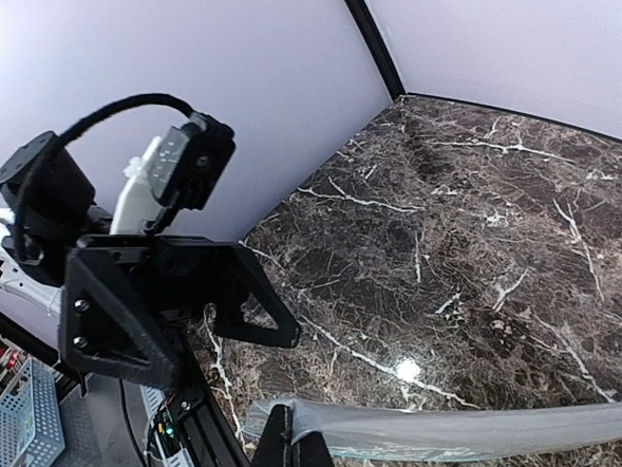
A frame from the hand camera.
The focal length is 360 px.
Query: Find the depth of the spot at (104,181). In meters, please.
Result: 0.574
Query: camera to the spot at (301,370) distance pls
In meters, please.
Result: 0.456
Query: Can you tell if the spot at (109,425) is closer to the camera than the spot at (177,247)?
Result: no
Query: Please tell me the depth of the spot at (238,247) as seen from the camera. In meters, please.
Result: 0.241
Query: The spot at (484,231) is how far from the camera in meters?
Result: 0.460
Query: I'd like the distance from the camera to the spot at (464,391). In meters, please.
Result: 0.341
Query: How far are the spot at (301,370) and the spot at (238,247) from each other in meters?
Result: 0.278
